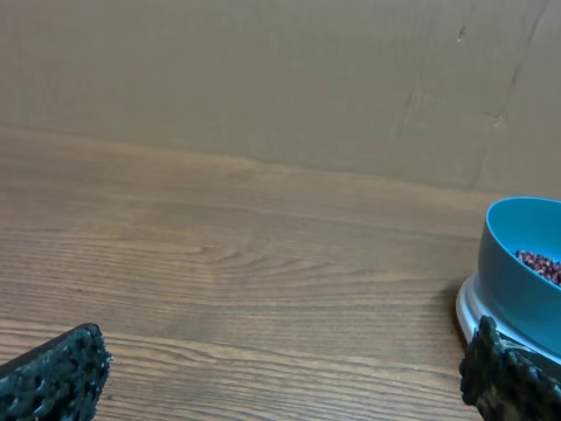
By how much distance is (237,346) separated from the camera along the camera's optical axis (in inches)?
11.73

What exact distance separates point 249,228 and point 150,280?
13.0cm

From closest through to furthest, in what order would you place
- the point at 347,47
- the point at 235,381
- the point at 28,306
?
the point at 235,381 < the point at 28,306 < the point at 347,47

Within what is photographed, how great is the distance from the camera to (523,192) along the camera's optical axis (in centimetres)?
63.3

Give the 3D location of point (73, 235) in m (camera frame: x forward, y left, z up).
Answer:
(0.392, 0.211, -0.026)

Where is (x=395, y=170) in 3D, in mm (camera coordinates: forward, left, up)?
(624, -191, 67)

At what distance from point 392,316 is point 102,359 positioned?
296 mm

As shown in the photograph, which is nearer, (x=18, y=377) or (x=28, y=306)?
(x=18, y=377)

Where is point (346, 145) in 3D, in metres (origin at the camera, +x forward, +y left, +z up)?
(0.607, -0.106, 0.104)

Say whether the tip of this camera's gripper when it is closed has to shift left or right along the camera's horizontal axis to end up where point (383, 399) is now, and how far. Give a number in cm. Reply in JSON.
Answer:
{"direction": "right", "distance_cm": 7.3}

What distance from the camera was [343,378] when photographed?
28.4 cm

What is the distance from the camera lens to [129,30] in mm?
539

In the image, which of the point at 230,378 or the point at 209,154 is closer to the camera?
the point at 230,378

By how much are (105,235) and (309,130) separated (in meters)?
0.338

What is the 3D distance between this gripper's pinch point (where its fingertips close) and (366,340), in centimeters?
24.5

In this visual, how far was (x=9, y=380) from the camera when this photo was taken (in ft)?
0.219

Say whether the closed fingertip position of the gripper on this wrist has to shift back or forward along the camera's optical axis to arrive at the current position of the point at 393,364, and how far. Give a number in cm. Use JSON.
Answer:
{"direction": "forward", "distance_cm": 20.5}

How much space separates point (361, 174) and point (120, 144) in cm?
38.5

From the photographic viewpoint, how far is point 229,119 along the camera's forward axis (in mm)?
596

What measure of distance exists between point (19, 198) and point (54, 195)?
3.5 cm

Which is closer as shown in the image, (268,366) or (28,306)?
(268,366)

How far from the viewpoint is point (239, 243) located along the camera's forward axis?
41.3cm

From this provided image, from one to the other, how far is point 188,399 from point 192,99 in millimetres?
446

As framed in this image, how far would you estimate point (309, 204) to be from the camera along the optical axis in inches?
19.98

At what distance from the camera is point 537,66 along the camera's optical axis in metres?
0.535

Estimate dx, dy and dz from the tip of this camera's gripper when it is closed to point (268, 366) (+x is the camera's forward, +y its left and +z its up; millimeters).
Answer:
(190, 11, -83)

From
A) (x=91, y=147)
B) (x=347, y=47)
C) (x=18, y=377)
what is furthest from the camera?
(x=91, y=147)
